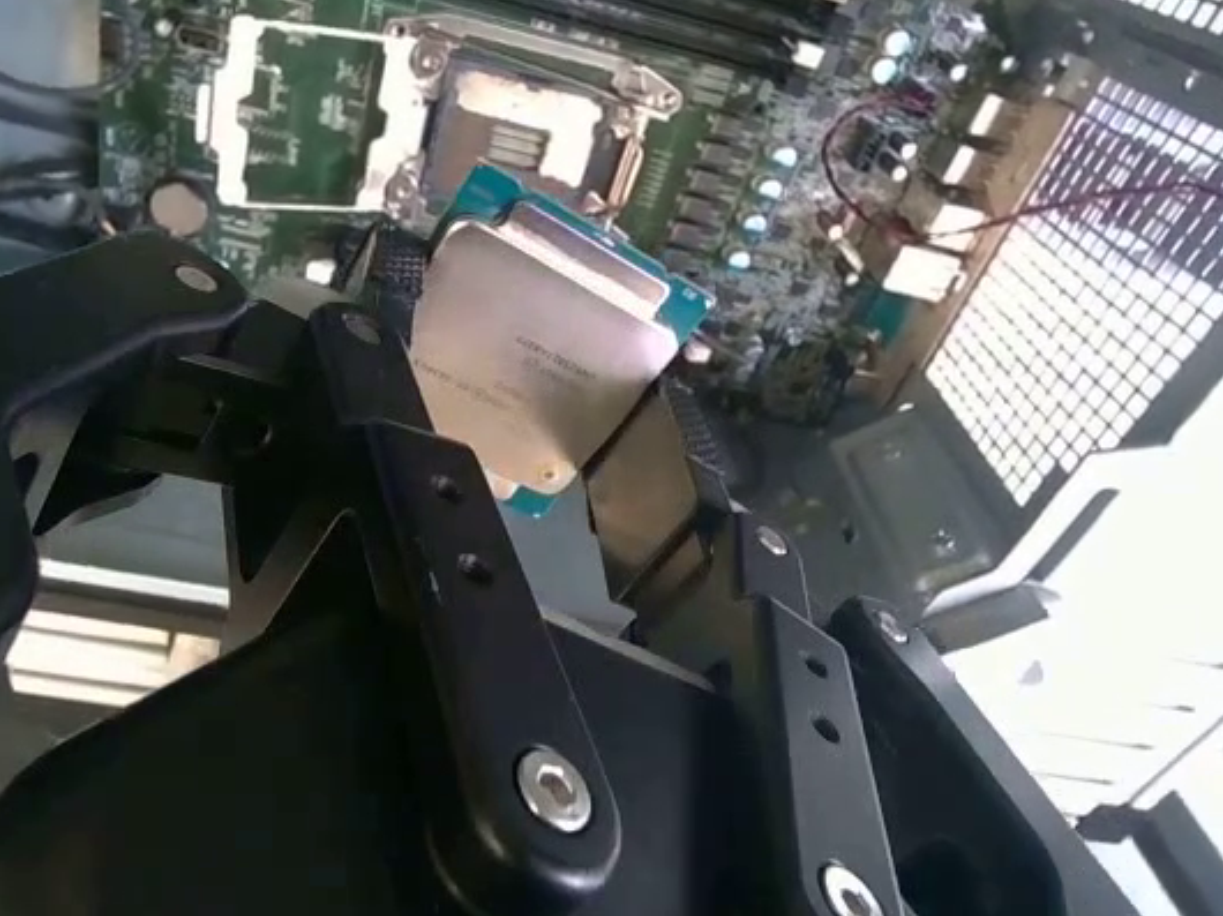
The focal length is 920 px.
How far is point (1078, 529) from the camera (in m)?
0.250
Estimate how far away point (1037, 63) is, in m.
0.294
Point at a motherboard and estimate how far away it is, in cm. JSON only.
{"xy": [640, 24], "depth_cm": 29.7}
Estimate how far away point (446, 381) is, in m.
0.147
